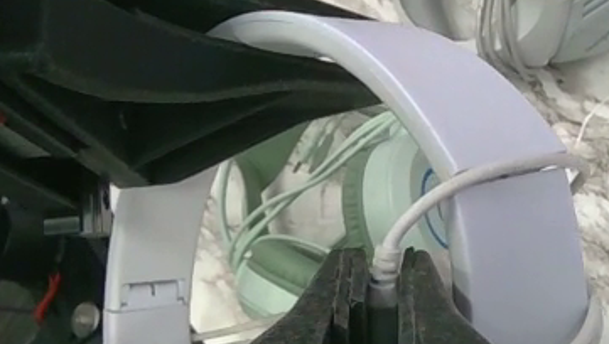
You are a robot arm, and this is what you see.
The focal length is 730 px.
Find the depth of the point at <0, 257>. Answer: Depth: 63.2 centimetres.
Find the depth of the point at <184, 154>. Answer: Depth: 22.1 centimetres.
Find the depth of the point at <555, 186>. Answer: Depth: 14.4 centimetres.
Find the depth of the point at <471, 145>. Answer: Depth: 13.8 centimetres.
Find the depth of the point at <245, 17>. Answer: Depth: 18.9 centimetres.
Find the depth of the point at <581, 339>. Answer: Depth: 14.1 centimetres.
